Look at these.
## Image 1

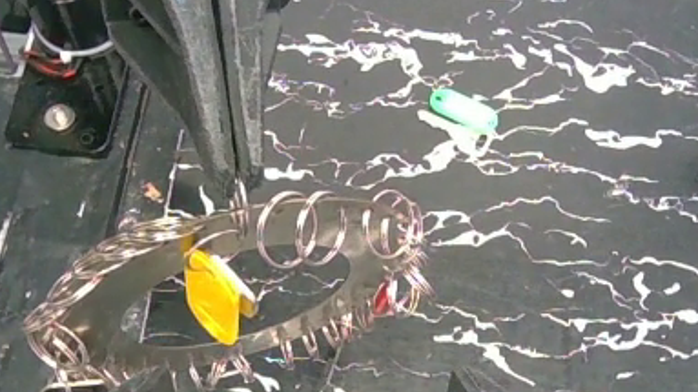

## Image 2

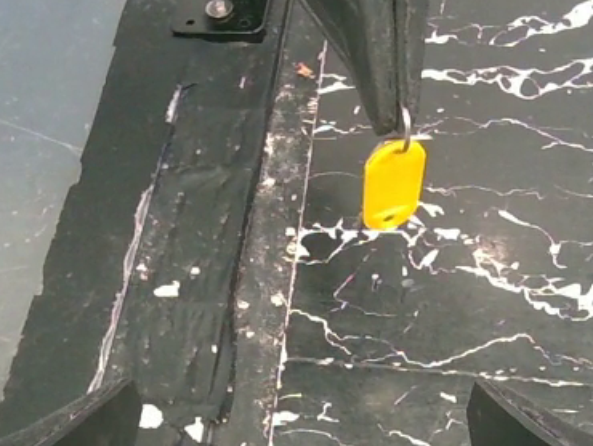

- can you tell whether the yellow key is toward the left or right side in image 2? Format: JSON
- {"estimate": "right"}
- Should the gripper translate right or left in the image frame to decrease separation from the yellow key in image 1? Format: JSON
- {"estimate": "left"}
